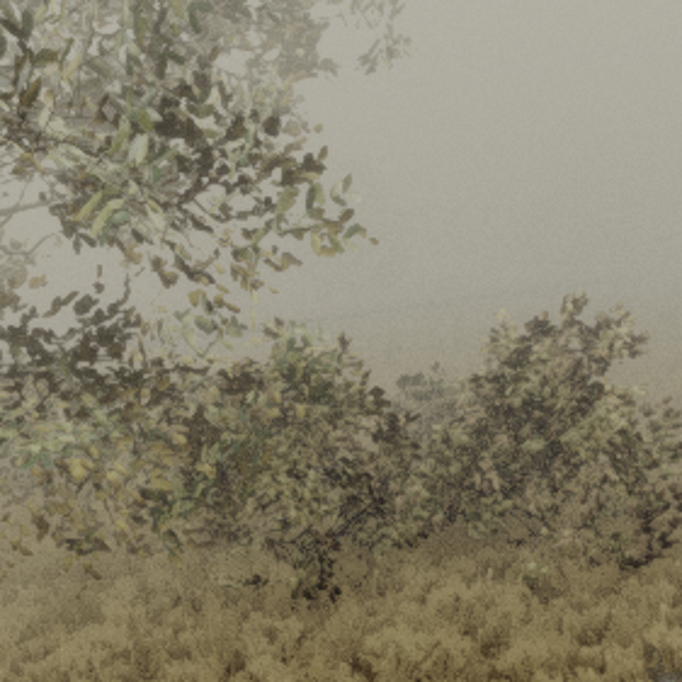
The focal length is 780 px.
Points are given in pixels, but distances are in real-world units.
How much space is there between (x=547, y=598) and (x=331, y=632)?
3309 millimetres

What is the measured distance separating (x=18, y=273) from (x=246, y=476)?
786 cm

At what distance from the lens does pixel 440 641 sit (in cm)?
832

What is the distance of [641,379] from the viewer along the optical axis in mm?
22770

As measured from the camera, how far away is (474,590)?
9.43m

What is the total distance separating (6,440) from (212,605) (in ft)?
10.7

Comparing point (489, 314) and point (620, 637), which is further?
point (489, 314)

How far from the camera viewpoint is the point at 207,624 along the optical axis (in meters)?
8.92

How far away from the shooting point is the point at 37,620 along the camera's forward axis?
32.5ft

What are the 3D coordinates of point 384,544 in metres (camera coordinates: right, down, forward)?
(0.61, 2.85, 10.58)

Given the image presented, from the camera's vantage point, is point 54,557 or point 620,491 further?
point 54,557

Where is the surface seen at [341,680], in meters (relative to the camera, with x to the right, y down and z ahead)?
(0.01, 3.60, 7.97)

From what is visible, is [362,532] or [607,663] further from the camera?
[362,532]

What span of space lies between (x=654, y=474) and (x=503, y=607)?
610cm

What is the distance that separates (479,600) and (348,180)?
585cm

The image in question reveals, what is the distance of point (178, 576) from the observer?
36.7 feet

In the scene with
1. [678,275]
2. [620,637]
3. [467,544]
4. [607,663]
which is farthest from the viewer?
[678,275]

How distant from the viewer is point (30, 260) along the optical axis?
14.5 m

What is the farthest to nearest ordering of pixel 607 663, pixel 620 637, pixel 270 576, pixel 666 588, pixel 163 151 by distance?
pixel 270 576 → pixel 666 588 → pixel 620 637 → pixel 607 663 → pixel 163 151

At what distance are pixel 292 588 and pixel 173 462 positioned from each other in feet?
9.15

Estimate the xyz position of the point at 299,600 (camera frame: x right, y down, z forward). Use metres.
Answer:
(-0.52, 3.39, 9.86)
